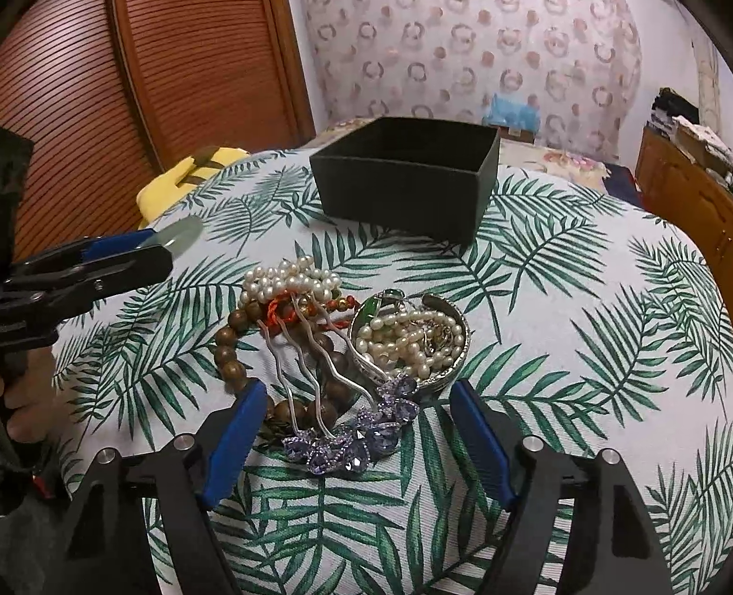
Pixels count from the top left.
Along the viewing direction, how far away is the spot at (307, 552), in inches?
roughly 3.4 inches
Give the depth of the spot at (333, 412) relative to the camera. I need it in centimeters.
roughly 12.0 centimeters
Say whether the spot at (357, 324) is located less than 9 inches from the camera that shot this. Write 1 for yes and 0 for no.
1
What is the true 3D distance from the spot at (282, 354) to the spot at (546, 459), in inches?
roughly 5.4 inches
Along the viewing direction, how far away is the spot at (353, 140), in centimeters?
roughly 24.8 centimeters
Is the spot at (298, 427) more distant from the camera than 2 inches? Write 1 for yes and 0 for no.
1
